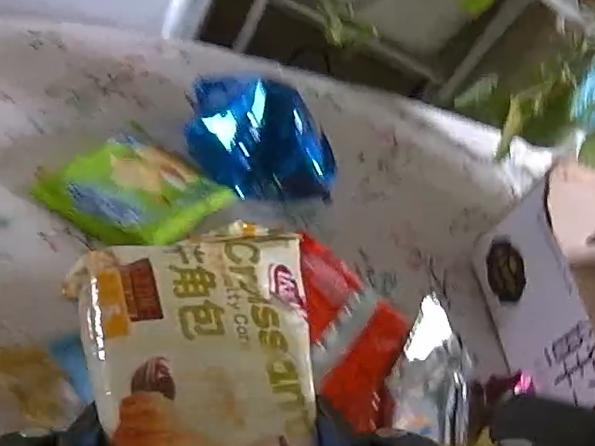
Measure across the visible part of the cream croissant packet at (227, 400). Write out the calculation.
Real size ≈ 5.0 cm
Edges: (99, 416), (313, 390)
Size in the image = √((313 - 99)² + (416 - 390)²) = 216 px
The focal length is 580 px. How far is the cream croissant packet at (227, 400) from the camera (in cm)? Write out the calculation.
Depth = focal length · real size / size in the image = 580 · 5.0 / 216 = 13.4 cm
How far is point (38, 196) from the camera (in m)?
0.245
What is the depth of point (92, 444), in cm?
11.7
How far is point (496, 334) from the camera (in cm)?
30.8
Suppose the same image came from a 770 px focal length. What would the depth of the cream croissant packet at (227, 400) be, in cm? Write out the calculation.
Depth = focal length · real size / size in the image = 770 · 5.0 / 216 = 17.8 cm
